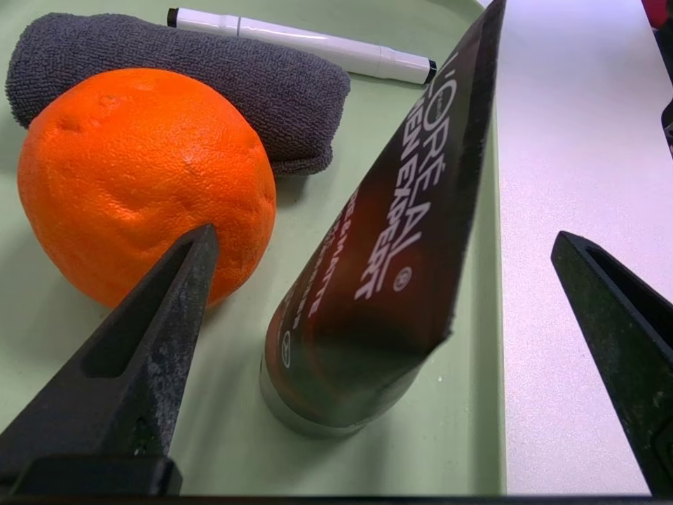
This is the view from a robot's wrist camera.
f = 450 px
1. Let me know the depth of the tube located at (386, 280). No need to be exact.
3 inches.
2. Compute the depth of point (83, 371) in camera coordinates. No need to be exact.
3 inches.
3. Would you say point (670, 484) or point (291, 456) is farther from the camera?
Point (291, 456).
4. Say which is more distant from the camera: point (21, 177) or point (343, 386).
Point (21, 177).
5. What's the distance from my viewpoint to point (525, 346)? No need to be exact.
8 inches.
6. Guess how far point (310, 375) is from the lens. No need to be exact.
4 inches.
